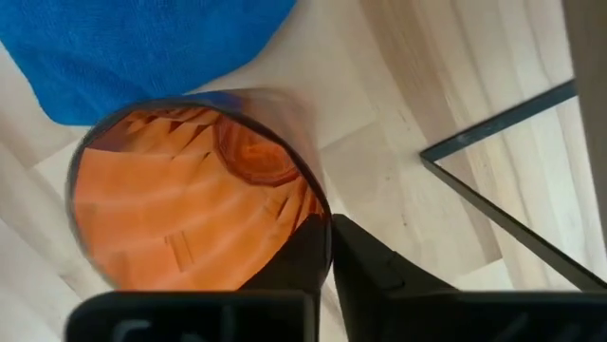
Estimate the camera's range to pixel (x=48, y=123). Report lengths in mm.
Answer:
It's about 208 mm away.
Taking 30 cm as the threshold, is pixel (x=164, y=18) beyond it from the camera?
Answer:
no
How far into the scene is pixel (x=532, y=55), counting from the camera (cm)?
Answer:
That's 19.6 cm.
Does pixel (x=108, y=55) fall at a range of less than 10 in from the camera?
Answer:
yes
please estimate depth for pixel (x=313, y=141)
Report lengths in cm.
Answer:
Depth: 21.5 cm.
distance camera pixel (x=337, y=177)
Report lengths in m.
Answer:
0.224 m from the camera.
